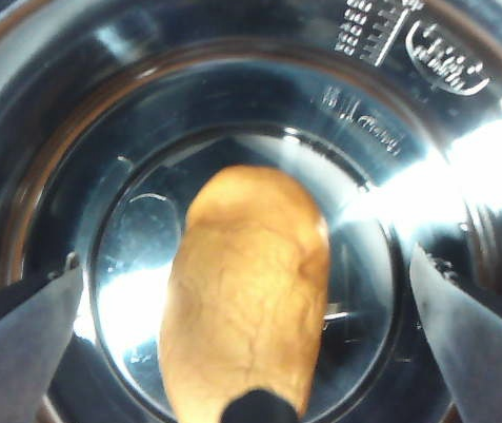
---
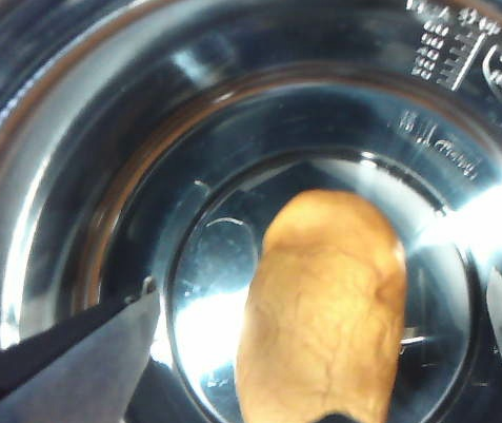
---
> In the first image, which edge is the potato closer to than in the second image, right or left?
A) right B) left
B)
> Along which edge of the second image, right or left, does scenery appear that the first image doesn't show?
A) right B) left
B)
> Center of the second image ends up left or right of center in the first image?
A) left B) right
A)
